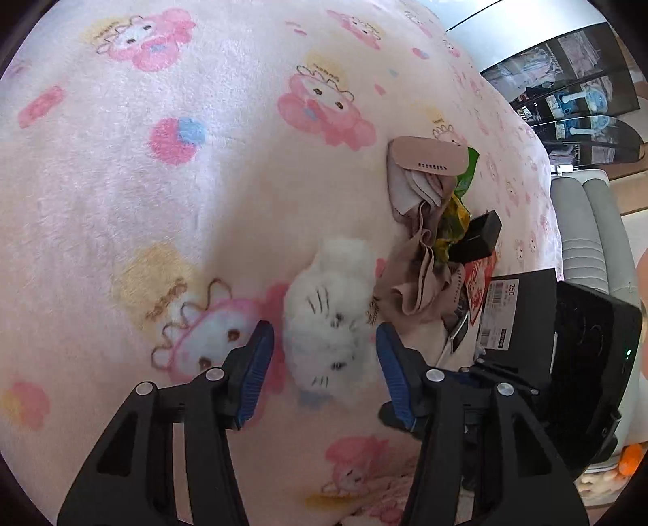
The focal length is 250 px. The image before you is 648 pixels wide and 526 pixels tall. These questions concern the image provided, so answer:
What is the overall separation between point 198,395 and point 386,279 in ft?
0.44

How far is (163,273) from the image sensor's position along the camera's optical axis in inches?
3.74

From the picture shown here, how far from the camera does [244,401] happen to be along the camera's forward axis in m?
0.07

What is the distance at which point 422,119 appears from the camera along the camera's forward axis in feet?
0.76

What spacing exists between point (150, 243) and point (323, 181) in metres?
0.10

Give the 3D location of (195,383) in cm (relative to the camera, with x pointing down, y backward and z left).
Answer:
(3.9, -6.8, 4.2)

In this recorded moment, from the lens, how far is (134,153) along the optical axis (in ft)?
0.28

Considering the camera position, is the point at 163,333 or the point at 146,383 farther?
the point at 163,333

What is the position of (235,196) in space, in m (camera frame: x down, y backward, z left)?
(-0.035, -0.117, 0.043)

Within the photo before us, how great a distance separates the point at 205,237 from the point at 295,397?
0.320 ft

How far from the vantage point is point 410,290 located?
0.556 ft

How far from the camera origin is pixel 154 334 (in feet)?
0.29

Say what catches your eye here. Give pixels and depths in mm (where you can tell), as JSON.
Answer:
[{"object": "white label", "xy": [499, 315], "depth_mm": 254}, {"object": "pink case", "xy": [425, 160], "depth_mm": 177}, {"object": "white plush cat charm", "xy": [328, 316], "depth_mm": 133}, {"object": "pink cartoon blanket", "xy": [162, 202], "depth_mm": 96}, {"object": "grey cushion", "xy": [583, 227]}]

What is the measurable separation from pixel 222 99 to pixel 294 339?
14.3 centimetres

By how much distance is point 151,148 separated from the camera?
92 mm

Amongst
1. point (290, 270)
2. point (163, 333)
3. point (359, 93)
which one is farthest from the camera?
point (359, 93)

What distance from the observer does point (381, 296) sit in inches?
6.41

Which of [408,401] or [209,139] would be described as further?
[209,139]
